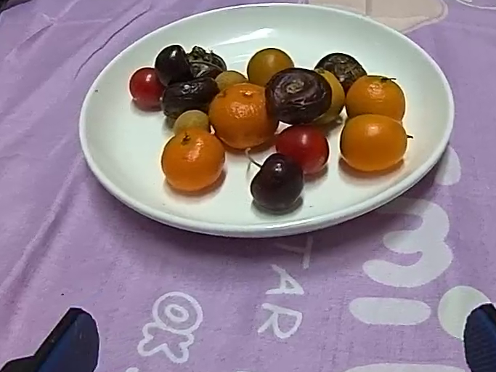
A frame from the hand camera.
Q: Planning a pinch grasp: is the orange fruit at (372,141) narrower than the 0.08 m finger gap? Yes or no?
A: Yes.
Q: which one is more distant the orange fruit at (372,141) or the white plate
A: white plate
